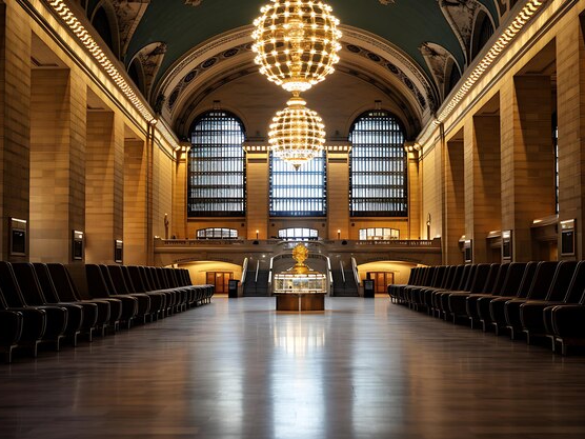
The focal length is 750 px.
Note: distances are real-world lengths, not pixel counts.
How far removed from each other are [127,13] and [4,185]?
35.6 feet

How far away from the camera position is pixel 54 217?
18.1 meters

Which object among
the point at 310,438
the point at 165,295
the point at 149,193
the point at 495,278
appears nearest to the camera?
the point at 310,438

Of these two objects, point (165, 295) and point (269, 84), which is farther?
point (269, 84)

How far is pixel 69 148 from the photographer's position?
18.4 meters

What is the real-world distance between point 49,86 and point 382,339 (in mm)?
12689

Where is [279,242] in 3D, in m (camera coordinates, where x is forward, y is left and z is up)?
(33.51, 0.59, -1.03)

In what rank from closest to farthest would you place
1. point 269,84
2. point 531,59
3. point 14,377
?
point 14,377, point 531,59, point 269,84

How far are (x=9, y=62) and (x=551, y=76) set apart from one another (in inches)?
579

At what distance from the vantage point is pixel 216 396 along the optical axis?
451 centimetres

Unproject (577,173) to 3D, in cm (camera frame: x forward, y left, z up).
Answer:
(1442, -549, 89)

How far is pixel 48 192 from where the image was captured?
1817 centimetres

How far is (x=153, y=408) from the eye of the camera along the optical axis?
13.4 feet

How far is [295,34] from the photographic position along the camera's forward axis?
12469 millimetres

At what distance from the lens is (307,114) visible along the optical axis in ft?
61.7

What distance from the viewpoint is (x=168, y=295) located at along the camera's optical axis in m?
14.6

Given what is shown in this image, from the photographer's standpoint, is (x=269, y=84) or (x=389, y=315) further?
(x=269, y=84)

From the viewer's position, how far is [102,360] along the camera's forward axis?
6.68 metres

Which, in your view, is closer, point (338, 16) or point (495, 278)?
point (495, 278)

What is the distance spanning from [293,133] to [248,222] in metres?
19.7

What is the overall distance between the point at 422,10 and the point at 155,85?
10612 mm

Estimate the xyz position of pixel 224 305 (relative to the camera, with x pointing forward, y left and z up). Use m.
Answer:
(20.44, 1.85, -2.35)

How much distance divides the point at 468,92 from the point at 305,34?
12710mm
